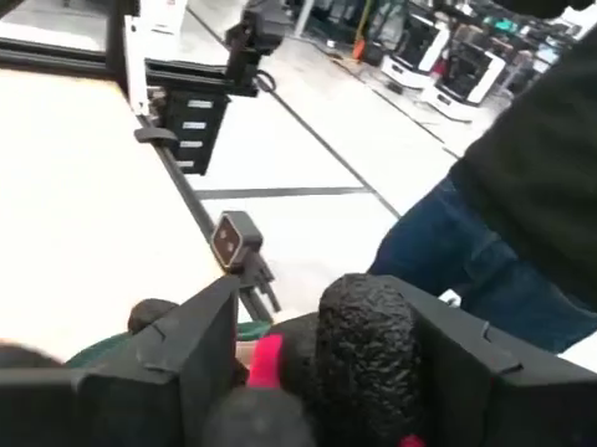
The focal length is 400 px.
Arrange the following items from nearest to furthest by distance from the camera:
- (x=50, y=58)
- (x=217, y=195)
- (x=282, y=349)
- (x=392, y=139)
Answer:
(x=282, y=349)
(x=50, y=58)
(x=217, y=195)
(x=392, y=139)

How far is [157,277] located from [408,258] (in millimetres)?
507

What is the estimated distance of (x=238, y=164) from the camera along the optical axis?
7.568ft

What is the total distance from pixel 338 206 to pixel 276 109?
1223 mm

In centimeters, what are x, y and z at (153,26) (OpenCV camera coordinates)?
(-131.1, -178.2, 355.5)

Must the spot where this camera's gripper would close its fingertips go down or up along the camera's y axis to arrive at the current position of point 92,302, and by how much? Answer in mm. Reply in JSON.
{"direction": "down", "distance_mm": 47}

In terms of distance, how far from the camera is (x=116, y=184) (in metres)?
0.455

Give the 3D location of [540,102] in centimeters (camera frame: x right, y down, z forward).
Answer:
(34.7, -17.4, 59.9)

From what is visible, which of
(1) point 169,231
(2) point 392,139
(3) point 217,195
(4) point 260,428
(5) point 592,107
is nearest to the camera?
(4) point 260,428

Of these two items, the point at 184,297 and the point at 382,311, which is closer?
the point at 382,311

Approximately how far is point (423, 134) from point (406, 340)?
438.2 cm

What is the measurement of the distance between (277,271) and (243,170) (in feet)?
2.558

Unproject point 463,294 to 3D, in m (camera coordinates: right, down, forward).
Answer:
(0.288, 0.126, 0.722)

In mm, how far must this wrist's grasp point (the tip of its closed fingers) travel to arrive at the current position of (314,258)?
1799

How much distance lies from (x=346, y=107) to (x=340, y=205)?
1.859 metres

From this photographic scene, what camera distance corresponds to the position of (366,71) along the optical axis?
5362 millimetres

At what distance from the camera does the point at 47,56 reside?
59.3 cm

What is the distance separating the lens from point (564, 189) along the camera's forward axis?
22.34 inches

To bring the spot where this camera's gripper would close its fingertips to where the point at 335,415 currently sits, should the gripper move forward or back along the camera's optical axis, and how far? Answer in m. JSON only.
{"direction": "back", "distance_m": 0.032}

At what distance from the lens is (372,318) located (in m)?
0.080

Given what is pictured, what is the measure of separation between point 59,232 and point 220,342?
0.357 metres

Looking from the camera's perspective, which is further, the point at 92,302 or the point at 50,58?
the point at 50,58

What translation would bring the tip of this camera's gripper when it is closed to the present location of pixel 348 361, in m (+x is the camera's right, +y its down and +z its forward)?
(0.006, 0.006, -0.032)

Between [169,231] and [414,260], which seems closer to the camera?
[169,231]

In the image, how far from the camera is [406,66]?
5.257 m

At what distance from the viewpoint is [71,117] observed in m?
0.525

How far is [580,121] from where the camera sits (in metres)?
0.554
